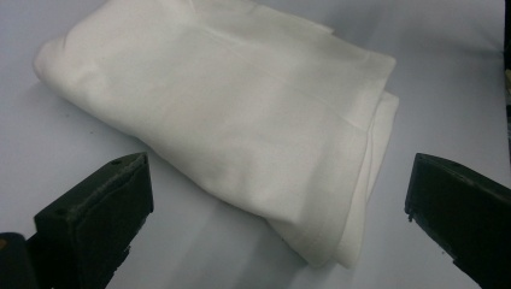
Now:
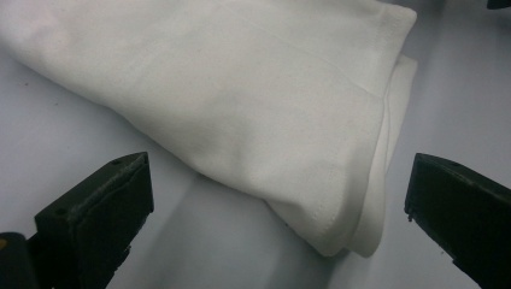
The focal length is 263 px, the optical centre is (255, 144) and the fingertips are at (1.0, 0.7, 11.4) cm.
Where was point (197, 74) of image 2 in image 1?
[211, 112]
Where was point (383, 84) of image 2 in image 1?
[368, 119]
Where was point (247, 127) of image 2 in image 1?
[251, 157]
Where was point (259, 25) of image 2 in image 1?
[263, 68]
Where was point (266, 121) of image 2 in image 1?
[267, 152]
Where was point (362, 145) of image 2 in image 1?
[346, 172]
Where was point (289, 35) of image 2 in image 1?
[289, 77]
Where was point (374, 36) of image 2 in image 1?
[360, 78]
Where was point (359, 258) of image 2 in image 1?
[343, 269]
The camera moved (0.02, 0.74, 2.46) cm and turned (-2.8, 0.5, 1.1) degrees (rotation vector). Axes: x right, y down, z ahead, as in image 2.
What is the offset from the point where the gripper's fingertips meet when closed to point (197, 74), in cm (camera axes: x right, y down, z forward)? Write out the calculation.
In image 1: (211, 112)
Lens distortion: small
Without the rotation = (211, 112) rotated by (2.8, -0.5, -1.1) degrees = (208, 100)
Shift in y = 100 - 74 = 26 px
Pixels from centre = 100 - 144 = -44 px
Depth = (focal length × move down - pixels from centre × move ahead) / shift = (263 × 0.74 - (-44) × 2.46) / 26 = (194.62 - (-108.24)) / 26 = 302.86 / 26 = 11.6 cm
Right of the camera = (x - centre x) × depth / focal length = (197 - 255) × 11.6 / 263 = -2.6 cm
Down from the camera = (y - centre y) × depth / focal length = (74 - 144) × 11.6 / 263 = -3.1 cm
From the fingertips = (right, down, depth) - fingertips = (-2.6, -3.1, 11.6) - (1.0, 0.7, 11.4) = (-3.6, -3.8, 0.2) cm
Between the fingers? no
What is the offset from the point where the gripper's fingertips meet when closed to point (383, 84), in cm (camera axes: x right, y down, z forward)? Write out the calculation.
In image 1: (368, 119)
Lens distortion: small
Without the rotation = (368, 119) rotated by (2.8, -0.5, -1.1) degrees = (365, 104)
Shift in y = 104 - 84 = 20 px
Pixels from centre = 104 - 144 = -40 px
Depth = (focal length × move down - pixels from centre × move ahead) / shift = (263 × 0.74 - (-40) × 2.46) / 20 = (194.62 - (-98.4)) / 20 = 293.02 / 20 = 14.7 cm
Right of the camera = (x - centre x) × depth / focal length = (383 - 255) × 14.7 / 263 = 7.2 cm
Down from the camera = (y - centre y) × depth / focal length = (84 - 144) × 14.7 / 263 = -3.4 cm
From the fingertips = (right, down, depth) - fingertips = (7.2, -3.4, 14.7) - (1.0, 0.7, 11.4) = (6.2, -4.1, 3.3) cm
Between the fingers? no
